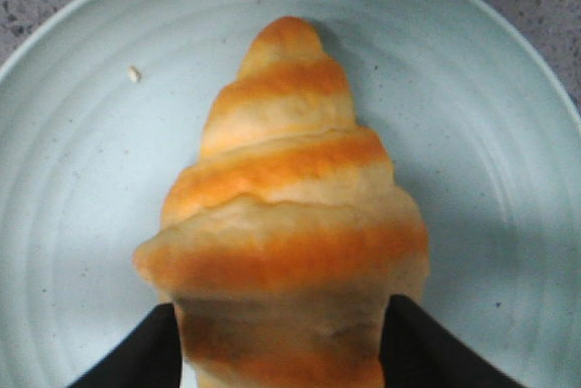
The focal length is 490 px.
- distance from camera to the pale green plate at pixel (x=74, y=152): 16cm.
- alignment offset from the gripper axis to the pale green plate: Left by 7cm; up by 3cm.
